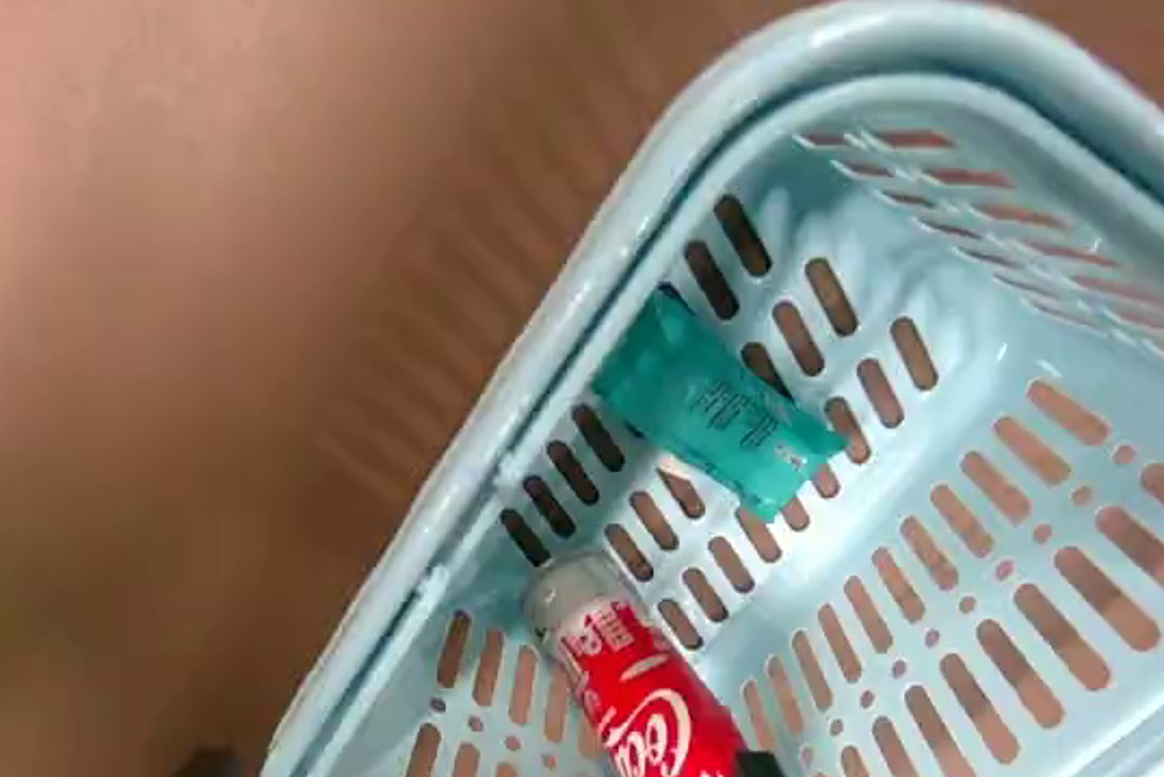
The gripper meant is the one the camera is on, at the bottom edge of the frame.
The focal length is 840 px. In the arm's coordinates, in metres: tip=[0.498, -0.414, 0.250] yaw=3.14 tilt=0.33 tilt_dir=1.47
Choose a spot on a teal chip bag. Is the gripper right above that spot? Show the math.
Teal chip bag: at (669, 382)
Where the gripper would land: (543, 357)
Offset right in the image ≈ 0.055 m
Offset up in the image ≈ -0.003 m
Image right, in the arm's axes = (cos(yaw), sin(yaw)) = (cos(3.14), sin(3.14)) = (-1.000, 0.002)
Image up, in the arm's axes = (-sin(yaw), cos(yaw)) = (-0.002, -1.000)
Move = offset right * image right + offset up * image up = 0.055 * (-1.000, 0.002) + (-0.003) * (-0.002, -1.000) = (-0.055, 0.003) m
Goal = tip + move = (0.498, -0.414) + (-0.055, 0.003) = (0.443, -0.411) m
Length of the move = sqrt((-0.055)^2 + 0.003^2) = 0.055 m
Lined up (within 0.02 m)? 0.055 >= 0.02, so no
